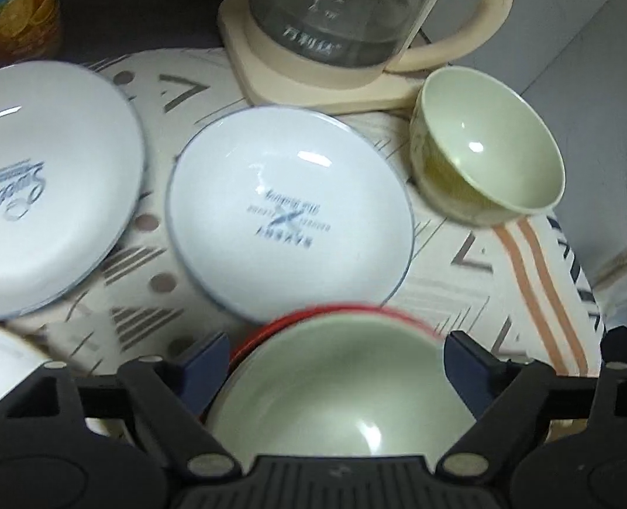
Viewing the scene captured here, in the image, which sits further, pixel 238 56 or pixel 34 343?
pixel 238 56

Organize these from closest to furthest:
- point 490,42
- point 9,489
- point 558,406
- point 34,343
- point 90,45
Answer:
point 9,489 → point 558,406 → point 34,343 → point 90,45 → point 490,42

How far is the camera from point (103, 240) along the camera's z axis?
0.251 m

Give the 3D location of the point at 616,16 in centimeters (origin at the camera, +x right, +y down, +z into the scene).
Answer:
(64.9, -51.2, 66.7)

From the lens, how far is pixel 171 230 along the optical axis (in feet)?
0.857

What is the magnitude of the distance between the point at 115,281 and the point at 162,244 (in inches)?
1.65

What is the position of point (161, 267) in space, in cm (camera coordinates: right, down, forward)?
(-10.2, 1.0, 28.2)

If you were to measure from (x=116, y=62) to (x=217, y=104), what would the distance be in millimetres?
104

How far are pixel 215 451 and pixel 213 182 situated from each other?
0.849 ft

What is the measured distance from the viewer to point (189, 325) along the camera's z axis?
271mm

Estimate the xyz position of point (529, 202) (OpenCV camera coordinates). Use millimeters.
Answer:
(192, -45, 353)

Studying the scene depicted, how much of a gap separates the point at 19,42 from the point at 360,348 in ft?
1.145

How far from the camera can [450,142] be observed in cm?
39.8

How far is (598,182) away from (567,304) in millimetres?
663

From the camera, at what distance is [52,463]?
56 mm

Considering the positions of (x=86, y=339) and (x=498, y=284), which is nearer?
(x=86, y=339)

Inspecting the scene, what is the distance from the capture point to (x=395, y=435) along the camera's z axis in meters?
0.247

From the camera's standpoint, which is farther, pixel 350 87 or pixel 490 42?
pixel 490 42

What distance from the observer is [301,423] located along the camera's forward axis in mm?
246

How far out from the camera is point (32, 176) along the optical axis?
0.273 meters

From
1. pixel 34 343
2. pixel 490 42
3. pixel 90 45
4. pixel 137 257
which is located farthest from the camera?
pixel 490 42

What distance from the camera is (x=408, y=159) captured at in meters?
0.387
